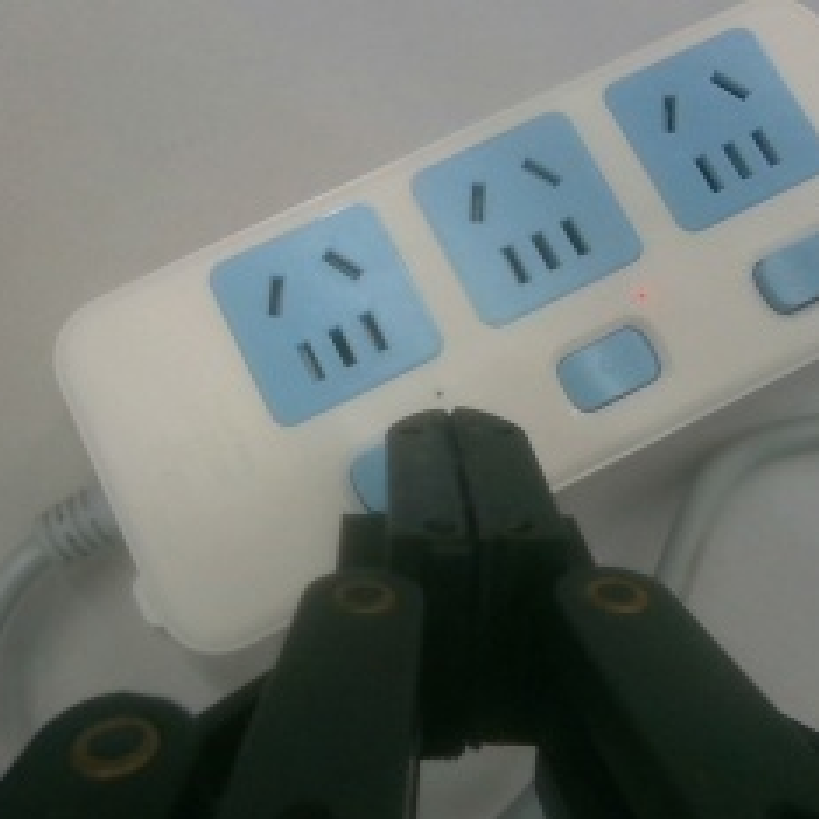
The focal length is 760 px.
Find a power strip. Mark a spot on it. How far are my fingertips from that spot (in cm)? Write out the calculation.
Where the fingertips would meet: at (440, 464), depth ≈ 11.2 cm
Power strip: at (600, 264), depth ≈ 14.2 cm
Forward = object depth − fingertip depth = 14.2 − 11.2 = 3.0 cm
Right of the fingertips ≈ 3.2 cm
Down from the fingertips ≈ -3.6 cm
Distance = √(forward² + right² + down²) = √(3.0² + 3.2² + (-3.6)²) = 5.7 cm
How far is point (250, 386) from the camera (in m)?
0.139
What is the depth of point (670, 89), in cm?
14.8
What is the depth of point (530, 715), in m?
0.079
